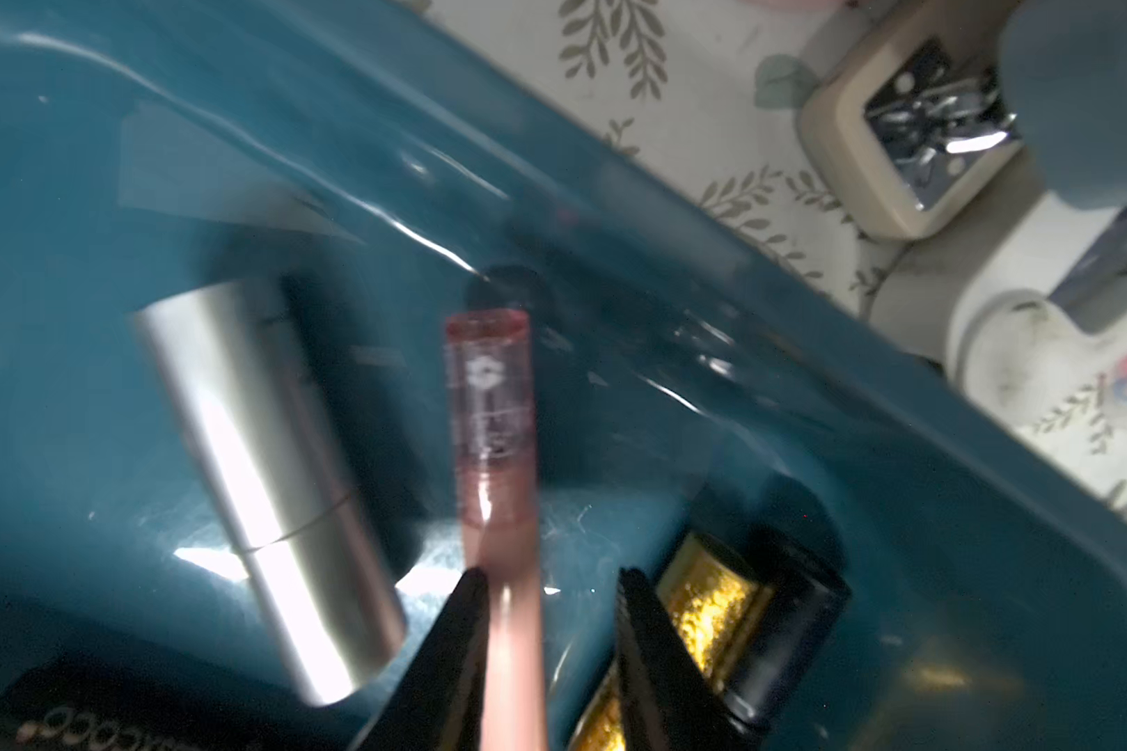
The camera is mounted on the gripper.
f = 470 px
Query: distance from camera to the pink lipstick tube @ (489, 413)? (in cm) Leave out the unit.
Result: 8.7
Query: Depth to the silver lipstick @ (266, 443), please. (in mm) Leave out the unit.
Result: 83
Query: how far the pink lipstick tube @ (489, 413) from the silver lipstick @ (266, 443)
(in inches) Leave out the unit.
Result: 1.6
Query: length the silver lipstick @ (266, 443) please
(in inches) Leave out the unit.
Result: 3.0
